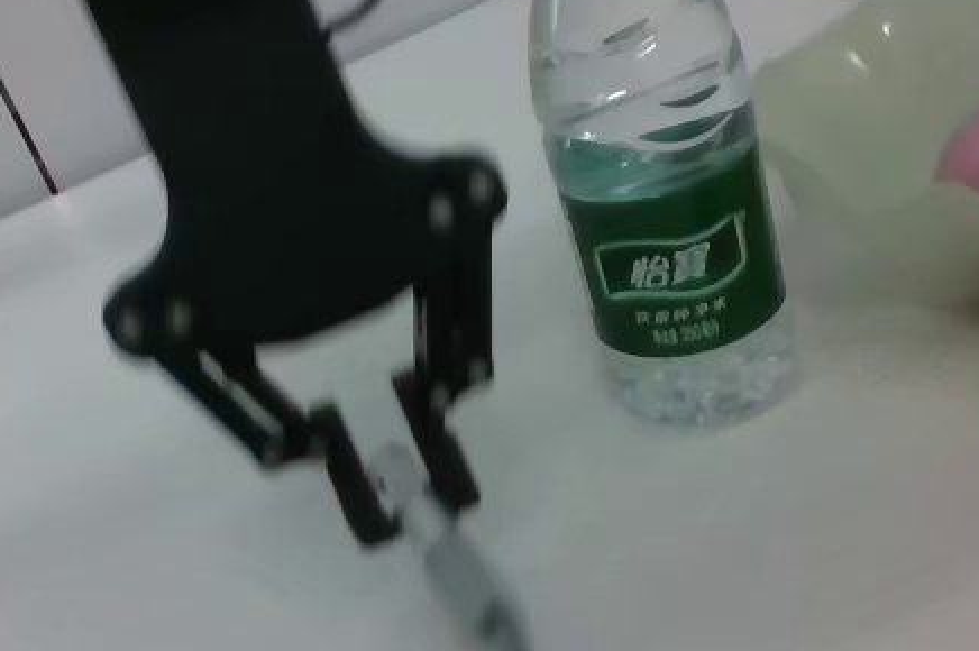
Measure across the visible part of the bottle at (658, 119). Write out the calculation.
Actual size ~ 5.7 cm
Edges: (543, 139), (751, 103)
Apparent size = sqrt((751 - 543)**2 + (139 - 103)**2) = 211 px
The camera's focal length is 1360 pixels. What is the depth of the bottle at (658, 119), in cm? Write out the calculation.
Depth = focal length * actual size / apparent size = 1360 * 5.7 / 211 = 36.7 cm
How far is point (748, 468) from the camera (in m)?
0.39
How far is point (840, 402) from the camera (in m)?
0.41
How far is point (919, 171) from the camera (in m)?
0.49
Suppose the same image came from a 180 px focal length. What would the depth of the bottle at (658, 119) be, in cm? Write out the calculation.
Depth = focal length * actual size / apparent size = 180 * 5.7 / 211 = 4.9 cm
